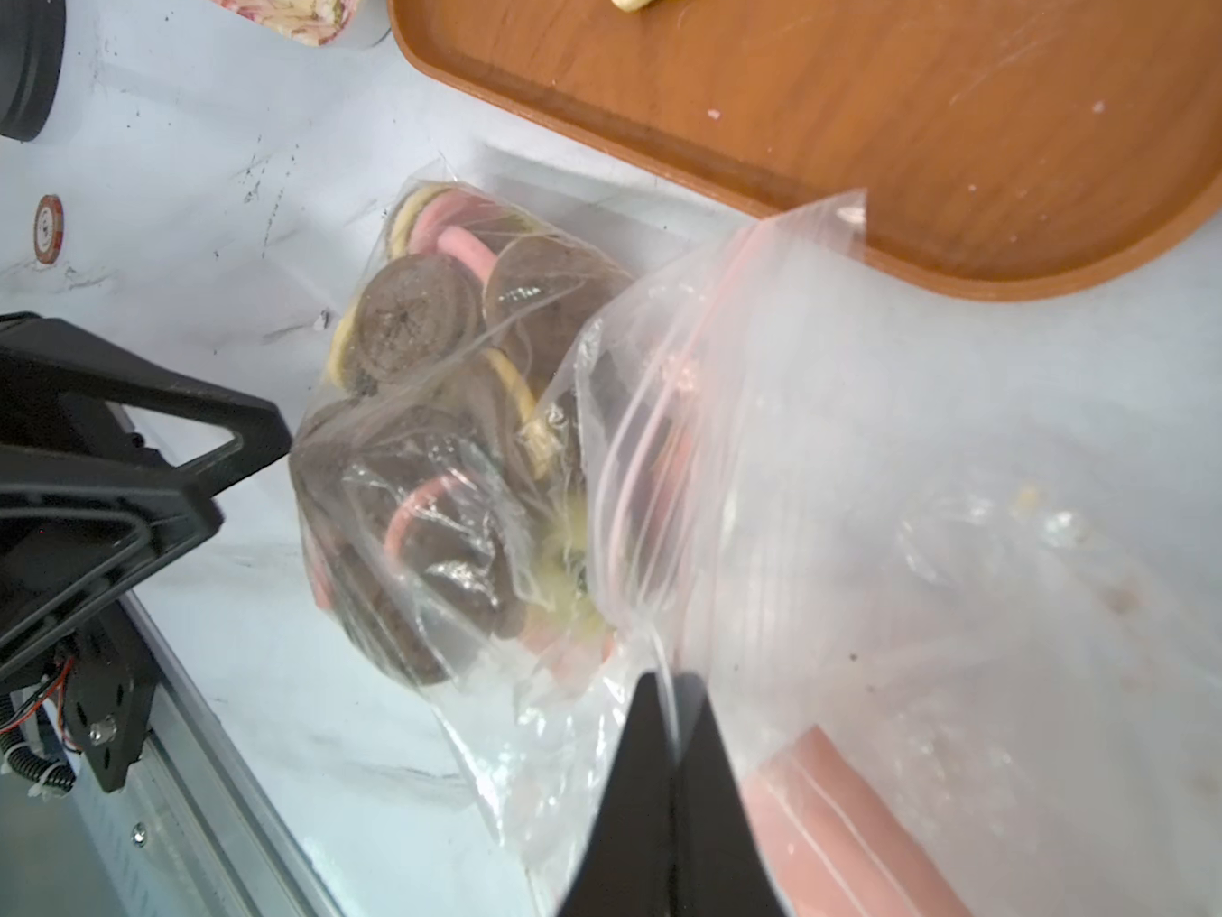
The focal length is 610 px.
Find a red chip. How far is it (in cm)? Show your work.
Position in the image: (49, 217)
Edges: (48, 195), (48, 263)
Size in the image = 263 − 195 = 68 px
Real size ≈ 4.0 cm
Distance = focal length × real size / size in the image = 610 × 4.0 / 68 = 35.9 cm
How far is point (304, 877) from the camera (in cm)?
22.8
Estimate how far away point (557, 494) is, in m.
0.120
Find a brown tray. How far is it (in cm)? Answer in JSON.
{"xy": [1023, 41], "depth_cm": 11.3}
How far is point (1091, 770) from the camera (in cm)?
10.8
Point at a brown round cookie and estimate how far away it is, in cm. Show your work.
Position in the image: (415, 319)
Edges: (352, 360), (466, 273)
Size in the image = √((466 − 352)² + (360 − 273)²) = 143 px
Real size ≈ 3.5 cm
Distance = focal length × real size / size in the image = 610 × 3.5 / 143 = 14.9 cm
